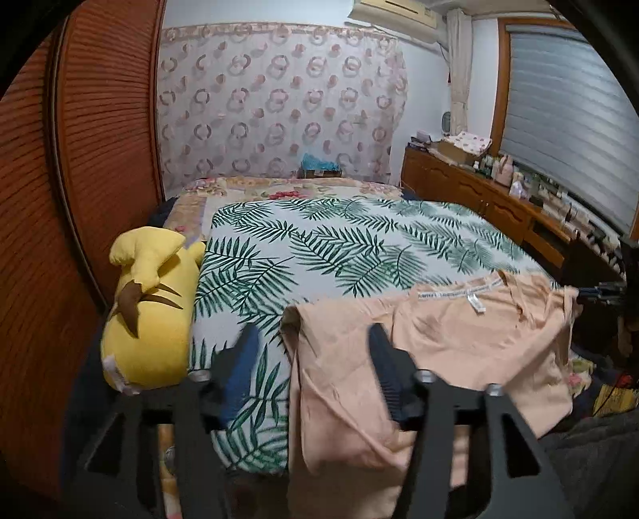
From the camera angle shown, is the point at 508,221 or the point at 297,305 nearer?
the point at 297,305

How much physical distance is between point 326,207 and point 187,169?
1.860 meters

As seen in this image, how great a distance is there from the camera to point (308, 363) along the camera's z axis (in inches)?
7.41

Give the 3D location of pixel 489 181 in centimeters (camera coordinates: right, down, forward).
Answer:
(127.0, -64.5, 137.5)

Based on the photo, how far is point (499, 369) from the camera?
0.191 meters

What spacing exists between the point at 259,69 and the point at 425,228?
1.902 metres

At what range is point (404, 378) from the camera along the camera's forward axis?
0.248ft

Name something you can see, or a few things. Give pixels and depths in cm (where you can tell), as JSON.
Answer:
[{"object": "peach shirt", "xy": [459, 343], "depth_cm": 22.5}, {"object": "yellow plush toy", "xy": [148, 308], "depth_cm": 31.9}, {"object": "leaf-print sheet", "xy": [360, 248], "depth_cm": 36.8}, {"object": "brown slatted wardrobe", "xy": [100, 160]}]

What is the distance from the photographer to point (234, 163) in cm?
187.1

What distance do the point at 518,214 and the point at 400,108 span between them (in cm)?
141.4

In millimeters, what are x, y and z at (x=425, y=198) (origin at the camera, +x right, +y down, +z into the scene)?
(966, -621, 1938)

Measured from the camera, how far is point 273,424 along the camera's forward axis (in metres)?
0.163

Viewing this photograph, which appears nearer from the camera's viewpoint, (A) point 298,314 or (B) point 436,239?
(A) point 298,314

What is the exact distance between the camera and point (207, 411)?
0.203ft

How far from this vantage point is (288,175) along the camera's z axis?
6.728ft

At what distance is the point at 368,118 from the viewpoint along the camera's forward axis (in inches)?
72.19

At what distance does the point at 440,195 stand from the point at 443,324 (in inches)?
73.01

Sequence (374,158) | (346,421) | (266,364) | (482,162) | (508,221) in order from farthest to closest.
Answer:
1. (374,158)
2. (482,162)
3. (508,221)
4. (266,364)
5. (346,421)
